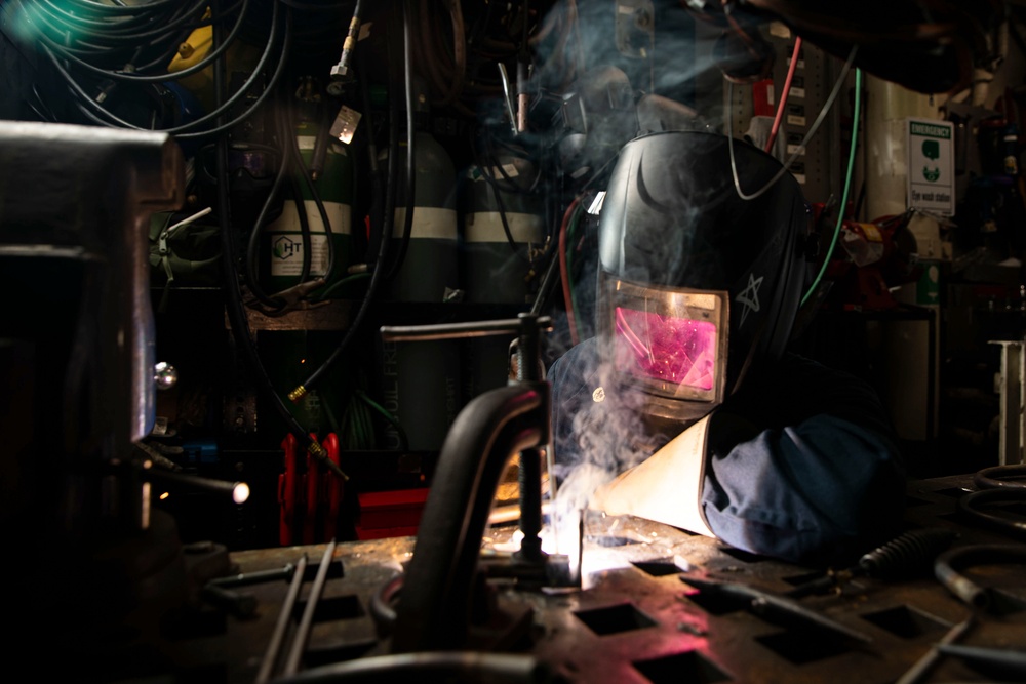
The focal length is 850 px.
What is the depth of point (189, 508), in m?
1.681
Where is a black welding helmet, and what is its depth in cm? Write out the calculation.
Pixel: (696, 269)
Endpoints: (679, 418), (710, 133)
Apparent size = sqrt((710 - 679)**2 + (418 - 133)**2) = 287 px
Physical size ~ 37.5 cm
Distance from the camera = focal length * physical size / apparent size = 850 * 37.5 / 287 = 111.1 cm
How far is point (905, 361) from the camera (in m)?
2.471
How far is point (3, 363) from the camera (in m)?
0.640
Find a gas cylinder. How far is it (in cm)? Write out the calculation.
Pixel: (424, 283)
Endpoints: (421, 83), (421, 449)
Apparent size = 449 - 83 = 366 px
Physical size ~ 78.8 cm
Distance from the camera = focal length * physical size / apparent size = 850 * 78.8 / 366 = 183.0 cm
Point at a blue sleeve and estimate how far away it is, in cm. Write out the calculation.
Pixel: (805, 471)
Endpoints: (721, 538), (883, 409)
Apparent size = sqrt((883 - 721)**2 + (538 - 409)**2) = 207 px
Physical size ~ 22.2 cm
Distance from the camera = focal length * physical size / apparent size = 850 * 22.2 / 207 = 91.2 cm
